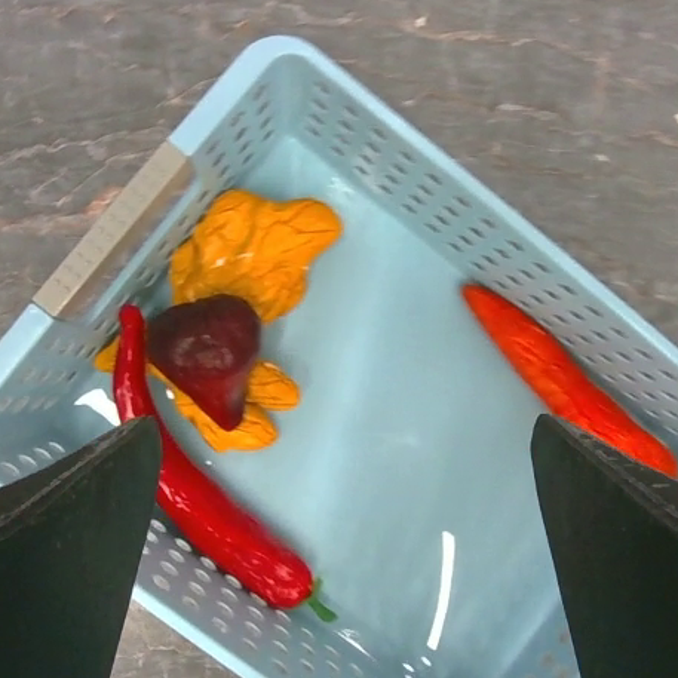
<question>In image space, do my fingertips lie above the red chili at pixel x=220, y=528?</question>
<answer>Yes</answer>
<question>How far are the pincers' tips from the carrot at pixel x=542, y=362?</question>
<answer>~19.7 cm</answer>
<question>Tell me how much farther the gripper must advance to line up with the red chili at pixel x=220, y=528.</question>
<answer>~4.4 cm</answer>
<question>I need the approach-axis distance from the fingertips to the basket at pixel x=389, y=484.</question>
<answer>~7.8 cm</answer>
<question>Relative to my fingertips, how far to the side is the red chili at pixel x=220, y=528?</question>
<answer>Left: 5.9 cm</answer>
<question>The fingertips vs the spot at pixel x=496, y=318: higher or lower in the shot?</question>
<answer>Lower</answer>
